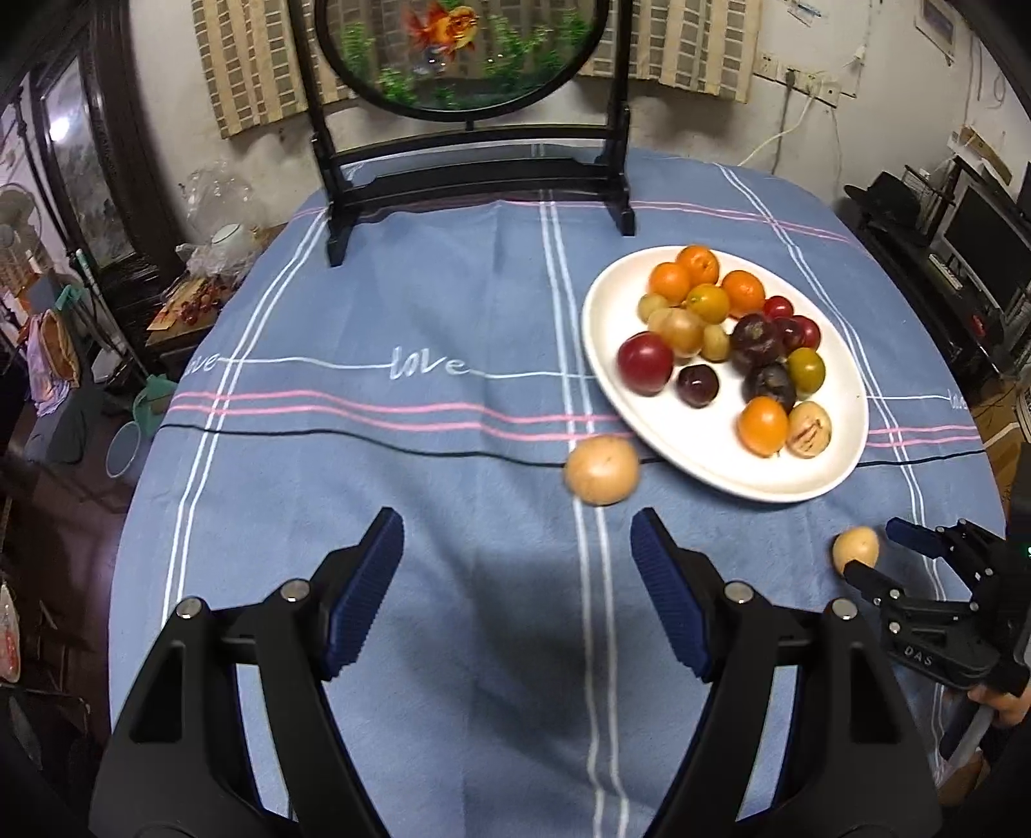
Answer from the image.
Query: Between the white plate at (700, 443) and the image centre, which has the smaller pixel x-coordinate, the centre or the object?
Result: the centre
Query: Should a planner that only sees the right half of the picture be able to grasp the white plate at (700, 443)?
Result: yes
